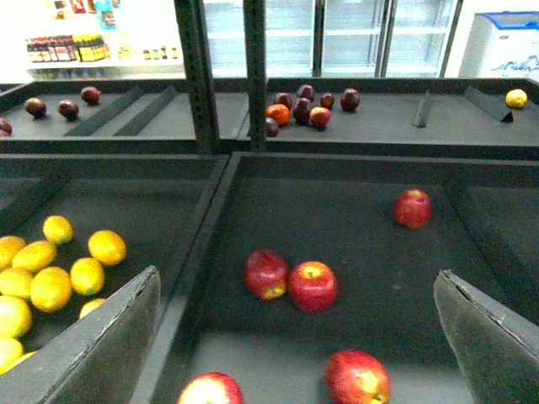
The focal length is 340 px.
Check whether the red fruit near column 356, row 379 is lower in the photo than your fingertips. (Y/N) Y
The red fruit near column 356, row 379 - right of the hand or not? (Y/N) Y
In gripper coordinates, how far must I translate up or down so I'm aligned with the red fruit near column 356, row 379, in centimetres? down: 32.3
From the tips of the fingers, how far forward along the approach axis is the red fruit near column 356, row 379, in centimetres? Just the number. 17.5
